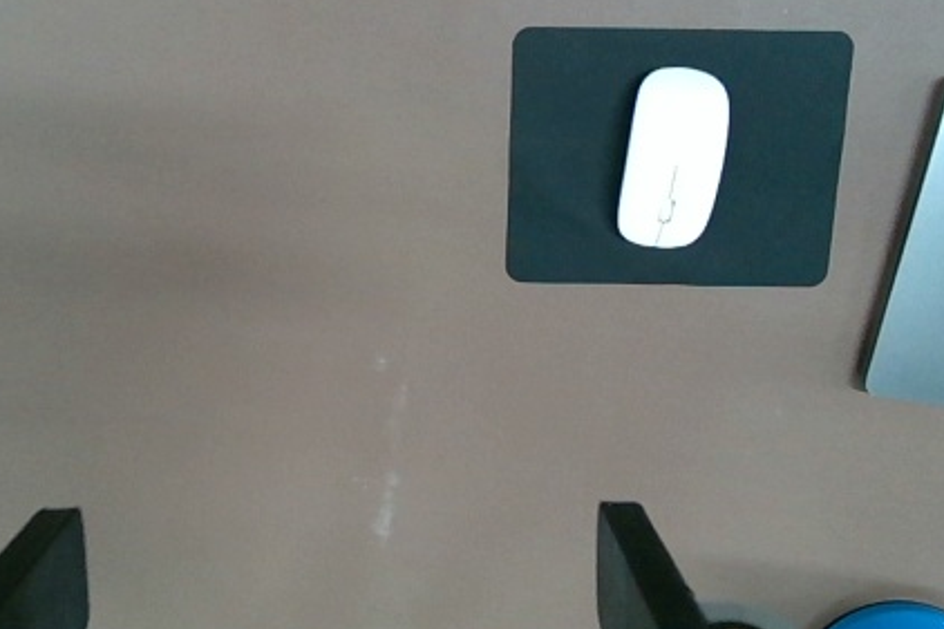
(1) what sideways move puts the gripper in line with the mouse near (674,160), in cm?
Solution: 17.9 cm to the right
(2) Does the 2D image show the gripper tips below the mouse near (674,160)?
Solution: yes
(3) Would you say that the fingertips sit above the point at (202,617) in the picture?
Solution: yes
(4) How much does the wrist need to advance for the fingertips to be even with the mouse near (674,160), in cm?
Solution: approximately 37.8 cm
